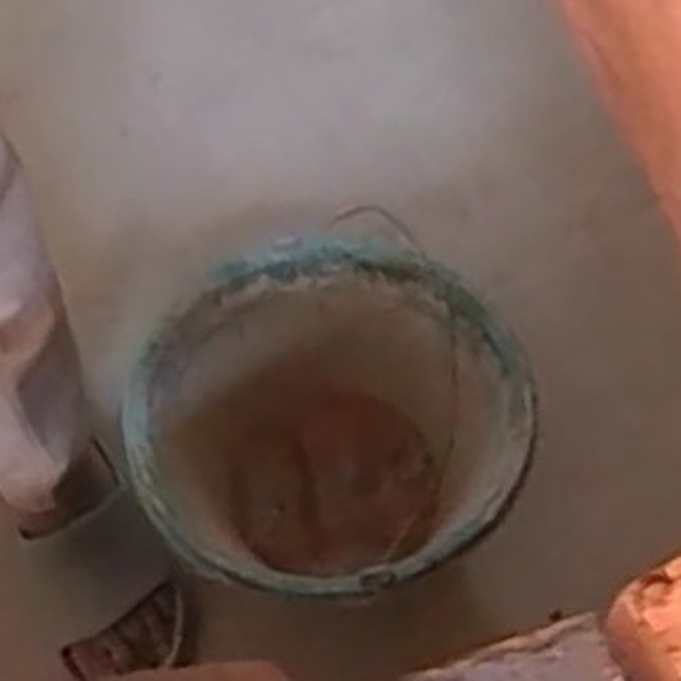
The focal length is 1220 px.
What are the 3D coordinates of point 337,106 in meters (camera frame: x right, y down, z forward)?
(-0.003, -0.221, 1.180)

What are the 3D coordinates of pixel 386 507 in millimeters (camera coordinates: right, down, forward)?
(37, 136, 980)

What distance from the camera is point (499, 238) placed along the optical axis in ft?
3.707

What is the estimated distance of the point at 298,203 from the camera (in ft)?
3.754

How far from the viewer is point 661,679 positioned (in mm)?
340

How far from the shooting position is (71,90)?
1.160 metres

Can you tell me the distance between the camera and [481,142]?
3.814 feet

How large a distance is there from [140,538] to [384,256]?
0.297 meters

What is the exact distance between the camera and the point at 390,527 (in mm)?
968

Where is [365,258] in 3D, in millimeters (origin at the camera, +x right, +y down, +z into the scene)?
(18, -59, 893)

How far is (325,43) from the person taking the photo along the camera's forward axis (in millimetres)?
1209

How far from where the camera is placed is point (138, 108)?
1.165m

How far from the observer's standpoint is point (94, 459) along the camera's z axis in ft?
3.174
